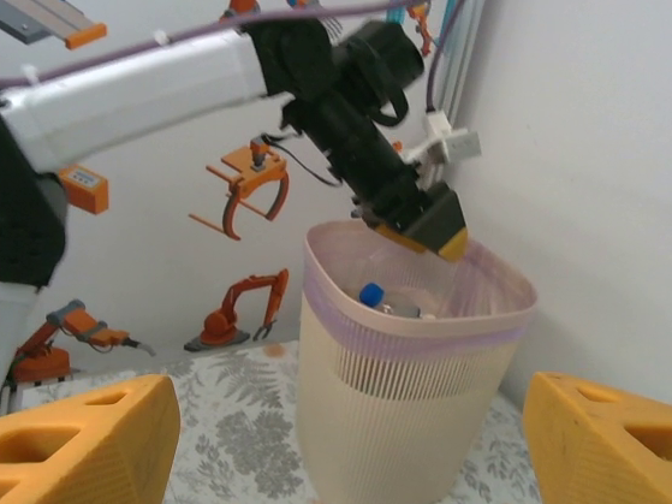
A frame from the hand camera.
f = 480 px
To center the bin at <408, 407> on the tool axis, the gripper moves 6 cm right and 32 cm down.
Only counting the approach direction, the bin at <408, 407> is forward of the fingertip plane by 30 cm.
